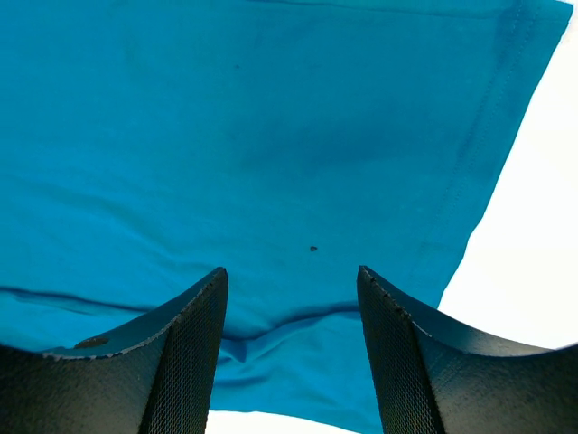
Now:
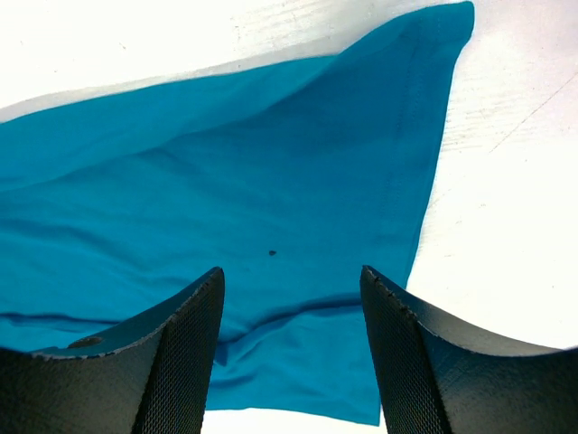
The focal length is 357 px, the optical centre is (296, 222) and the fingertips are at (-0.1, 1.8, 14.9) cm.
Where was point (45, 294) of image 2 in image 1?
[58, 270]
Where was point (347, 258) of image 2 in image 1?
[386, 261]
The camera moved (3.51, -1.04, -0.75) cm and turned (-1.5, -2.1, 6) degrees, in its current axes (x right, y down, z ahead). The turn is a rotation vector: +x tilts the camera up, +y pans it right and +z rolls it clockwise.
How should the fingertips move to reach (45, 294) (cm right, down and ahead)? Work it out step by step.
Match in image 1: (58, 270)
Lens distortion: small
Without the rotation = (58, 270) rotated by (1.5, 2.1, -6) degrees = (83, 283)
Parallax in x = 83 - 45 = 38 px
Pixels from centre = 83 - 296 = -213 px
Depth = (focal length · move right - pixels from centre · move ahead) / parallax = (357 · 3.51 - (-213) · (-0.75)) / 38 = (1253.07 - 159.75) / 38 = 1093.32 / 38 = 28.8 cm
Right of the camera ≈ -20.6 cm
Down from the camera ≈ 5.8 cm
Offset = (right, down, depth) - fingertips = (-20.6, 5.8, 28.8) - (-0.1, 1.8, 14.9) = (-20.5, 4.0, 13.9) cm
If I closed now, would that point be between the fingertips? no
